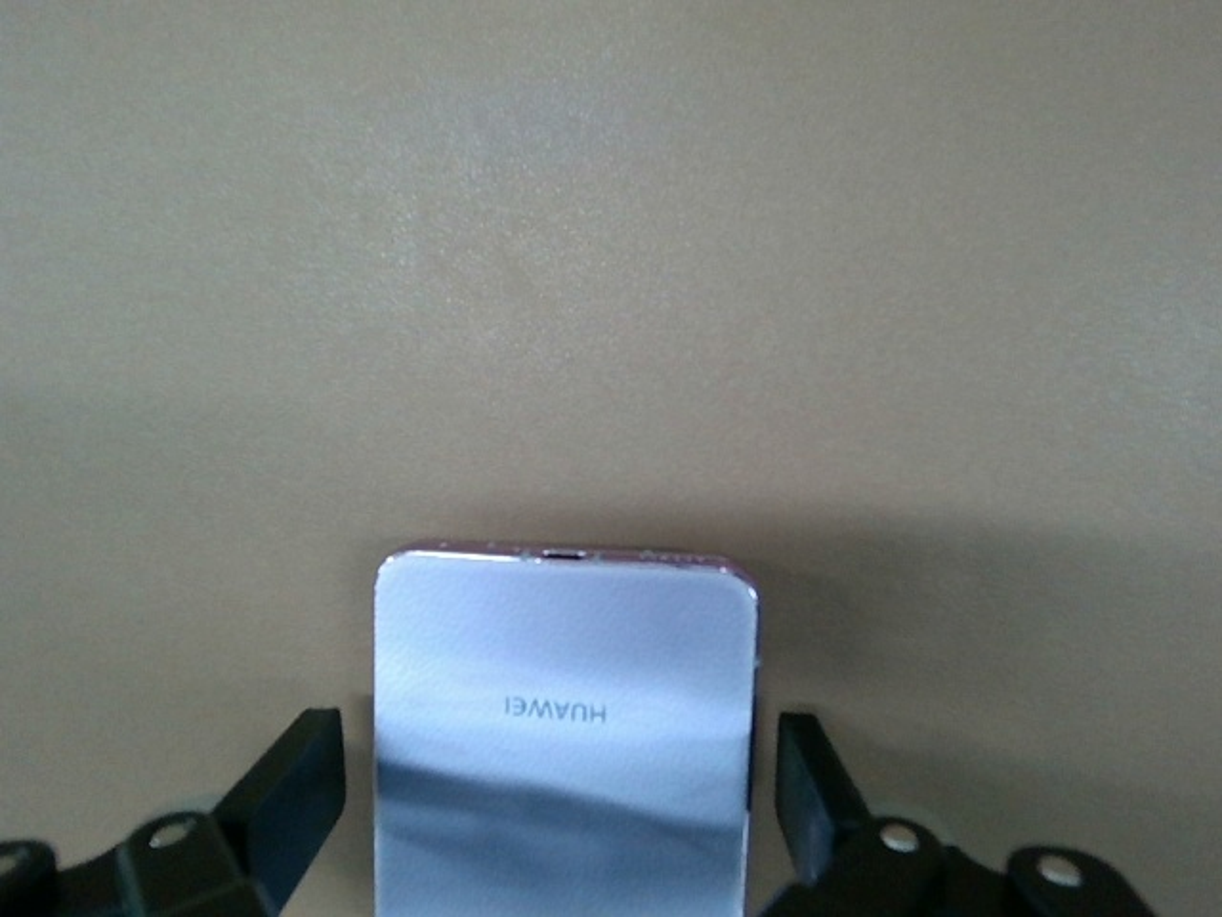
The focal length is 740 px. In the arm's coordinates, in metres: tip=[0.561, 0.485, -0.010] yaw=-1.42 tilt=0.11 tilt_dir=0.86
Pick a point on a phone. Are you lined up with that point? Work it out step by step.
Phone: pixel (560, 734)
Going straight down, the gripper lands at: (567, 730)
Error right in the picture ≈ 0.002 m
Error up in the picture ≈ 0.008 m
Picture right, in the arm's axes = (cos(yaw), sin(yaw)) = (cos(-1.42), sin(-1.42)) = (0.150, -0.989)
Picture up, in the arm's axes = (-sin(yaw), cos(yaw)) = (0.989, 0.150)
Move = error right * picture right + error up * picture up = 0.002 * (0.150, -0.989) + 0.008 * (0.989, 0.150) = (0.008, -0.001) m
Goal = tip + move = (0.561, 0.485) + (0.008, -0.001) = (0.569, 0.484) m
Distance to move = sqrt(0.008^2 + (-0.001)^2) = 0.008 m
Lined up (within 0.02 m)? 0.008 < 0.02, so yes
